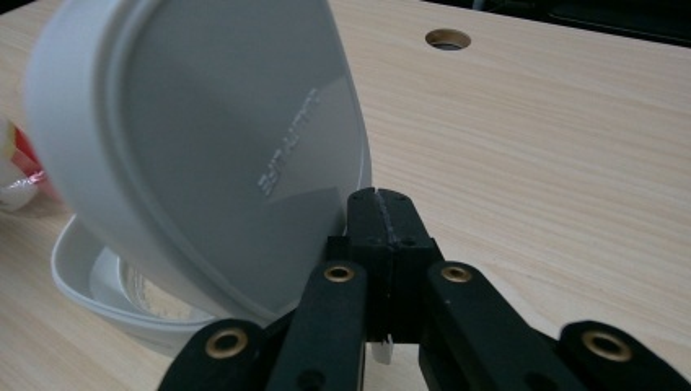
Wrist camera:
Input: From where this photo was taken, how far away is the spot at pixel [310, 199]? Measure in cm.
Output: 9.7 cm.
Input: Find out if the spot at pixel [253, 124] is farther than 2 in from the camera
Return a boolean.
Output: True
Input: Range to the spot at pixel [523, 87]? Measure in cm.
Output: 32.4 cm.
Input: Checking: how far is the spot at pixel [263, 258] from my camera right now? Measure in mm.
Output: 82 mm.
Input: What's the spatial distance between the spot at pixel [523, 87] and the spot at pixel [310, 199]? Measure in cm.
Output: 30.3 cm.
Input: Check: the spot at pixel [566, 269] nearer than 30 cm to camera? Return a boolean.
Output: True
